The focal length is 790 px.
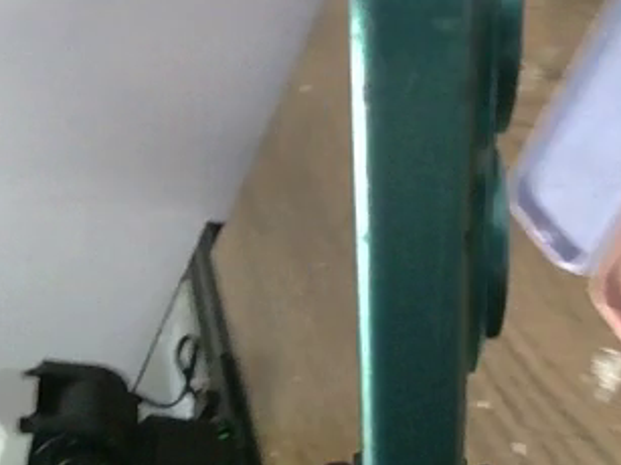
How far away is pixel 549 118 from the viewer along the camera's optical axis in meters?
0.35

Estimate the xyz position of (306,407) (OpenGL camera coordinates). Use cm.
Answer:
(-0.1, -11.5, -52.6)

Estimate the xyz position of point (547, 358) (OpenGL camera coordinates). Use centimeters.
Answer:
(10.0, -5.4, -32.4)

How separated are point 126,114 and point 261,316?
10.65 inches

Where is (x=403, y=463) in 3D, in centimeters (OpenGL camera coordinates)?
(0.8, -2.0, -6.8)

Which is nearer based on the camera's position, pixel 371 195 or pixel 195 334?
pixel 371 195

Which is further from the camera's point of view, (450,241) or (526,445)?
(526,445)

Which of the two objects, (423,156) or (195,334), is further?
(195,334)

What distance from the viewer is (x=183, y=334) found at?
81.6 centimetres

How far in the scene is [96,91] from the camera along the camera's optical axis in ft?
2.52

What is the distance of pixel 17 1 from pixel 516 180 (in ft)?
1.71

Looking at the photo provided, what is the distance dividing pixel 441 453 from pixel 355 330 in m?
0.42

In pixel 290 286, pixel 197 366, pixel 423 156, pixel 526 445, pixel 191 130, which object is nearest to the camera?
pixel 423 156

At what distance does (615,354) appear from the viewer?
0.29 m

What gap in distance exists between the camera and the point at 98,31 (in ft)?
2.43

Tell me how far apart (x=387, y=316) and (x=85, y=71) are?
74.4 centimetres

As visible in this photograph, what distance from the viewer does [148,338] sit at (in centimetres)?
92.6

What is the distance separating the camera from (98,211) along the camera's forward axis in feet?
2.73

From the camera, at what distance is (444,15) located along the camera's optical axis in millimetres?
52

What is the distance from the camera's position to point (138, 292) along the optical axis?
0.89 metres

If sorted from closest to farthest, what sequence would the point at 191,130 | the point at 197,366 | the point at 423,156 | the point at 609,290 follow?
1. the point at 423,156
2. the point at 609,290
3. the point at 197,366
4. the point at 191,130

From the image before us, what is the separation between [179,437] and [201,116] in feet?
1.13

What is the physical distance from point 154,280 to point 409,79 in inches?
33.64
